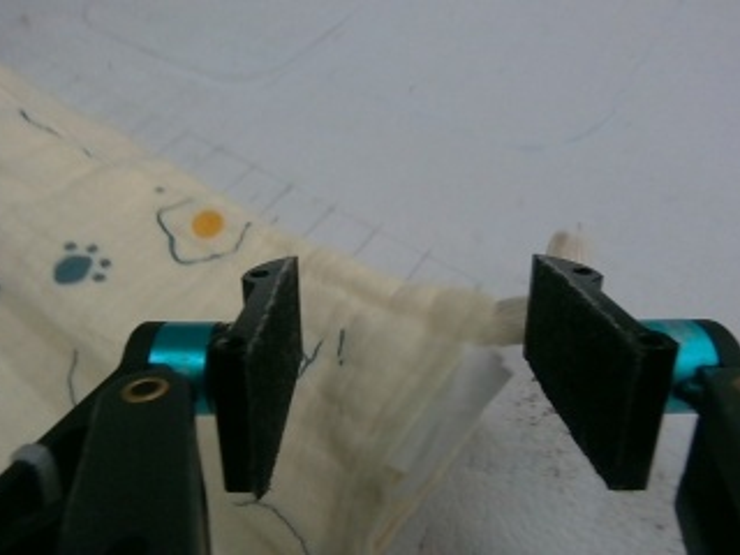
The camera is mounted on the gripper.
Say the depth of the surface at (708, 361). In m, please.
Roughly 0.074 metres.
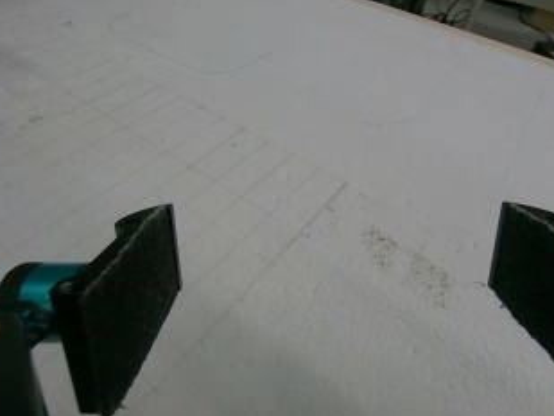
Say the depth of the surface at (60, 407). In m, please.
Roughly 0.139 metres.
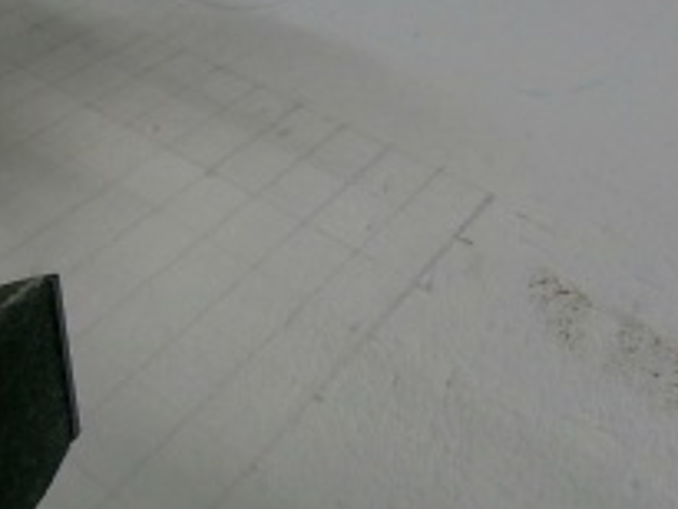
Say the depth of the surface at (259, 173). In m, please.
Roughly 0.234 metres.
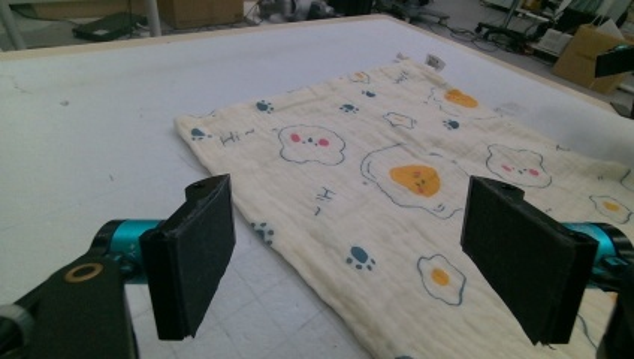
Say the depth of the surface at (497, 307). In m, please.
Roughly 0.170 metres.
